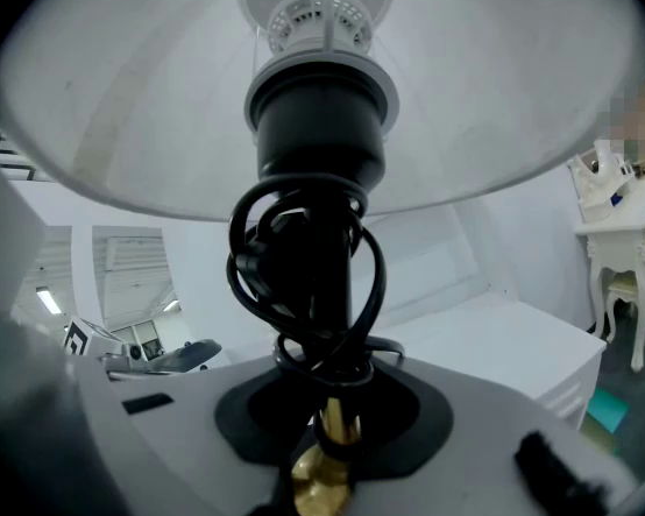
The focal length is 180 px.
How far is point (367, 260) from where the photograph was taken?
2.754 feet

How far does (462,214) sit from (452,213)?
0.071m

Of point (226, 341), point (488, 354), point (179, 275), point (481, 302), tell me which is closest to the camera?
point (488, 354)

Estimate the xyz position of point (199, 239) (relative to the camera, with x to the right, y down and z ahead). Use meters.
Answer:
(-1.024, -0.157, 1.319)

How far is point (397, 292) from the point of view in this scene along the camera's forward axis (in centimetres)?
79.0

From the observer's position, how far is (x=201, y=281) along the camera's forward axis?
1328 millimetres

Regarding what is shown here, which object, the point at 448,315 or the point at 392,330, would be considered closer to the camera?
the point at 448,315

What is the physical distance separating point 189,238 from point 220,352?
3.331 feet

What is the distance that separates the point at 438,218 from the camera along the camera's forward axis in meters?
0.712

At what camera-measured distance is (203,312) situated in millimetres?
1350

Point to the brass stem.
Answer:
(325, 424)

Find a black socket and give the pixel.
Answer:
(320,117)

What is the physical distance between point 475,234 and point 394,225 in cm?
36.6

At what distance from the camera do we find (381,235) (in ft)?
2.662

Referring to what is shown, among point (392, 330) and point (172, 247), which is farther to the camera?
point (172, 247)

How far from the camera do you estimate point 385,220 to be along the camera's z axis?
801mm

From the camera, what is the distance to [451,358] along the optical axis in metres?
0.386

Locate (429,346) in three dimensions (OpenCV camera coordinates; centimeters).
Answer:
(35.5, 30.0, 49.4)

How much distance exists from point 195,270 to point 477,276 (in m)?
1.964
